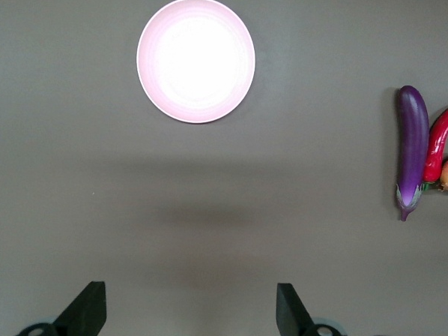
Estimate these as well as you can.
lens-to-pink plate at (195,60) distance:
0.494 m
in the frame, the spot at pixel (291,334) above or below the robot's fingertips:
below
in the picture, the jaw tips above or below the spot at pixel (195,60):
below
